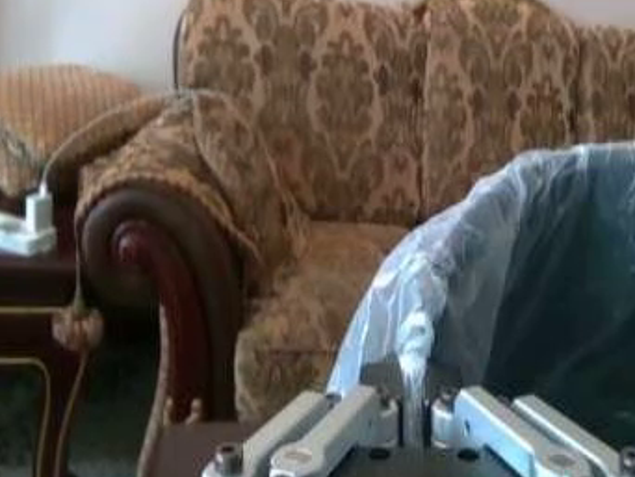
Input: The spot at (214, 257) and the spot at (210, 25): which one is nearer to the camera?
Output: The spot at (214, 257).
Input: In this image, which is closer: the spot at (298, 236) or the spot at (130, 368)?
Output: The spot at (298, 236).
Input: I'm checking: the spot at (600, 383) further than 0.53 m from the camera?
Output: Nope.
